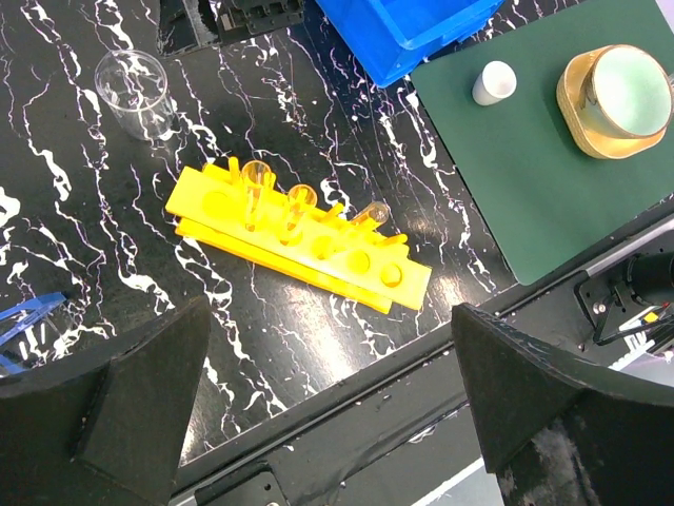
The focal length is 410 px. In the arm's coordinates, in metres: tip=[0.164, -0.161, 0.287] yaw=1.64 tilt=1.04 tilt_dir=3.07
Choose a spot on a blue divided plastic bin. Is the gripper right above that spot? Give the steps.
Blue divided plastic bin: pixel (390, 34)
Spot straight below the gripper: (268, 317)
Gap right in the picture ≈ 0.101 m
Gap up in the picture ≈ 0.278 m
Picture right, in the arm's axes = (cos(yaw), sin(yaw)) = (cos(1.64), sin(1.64)) = (-0.069, 0.998)
Picture up, in the arm's axes = (-sin(yaw), cos(yaw)) = (-0.998, -0.069)
Move = gap right × picture right + gap up × picture up = 0.101 × (-0.069, 0.998) + 0.278 × (-0.998, -0.069) = (-0.284, 0.082) m
Target = tip + move = (0.164, -0.161) + (-0.284, 0.082) = (-0.120, -0.079) m
Distance to move = √((-0.284)² + 0.082²) = 0.296 m
Lined up (within 0.02 m)? 0.296 ≥ 0.02, so no
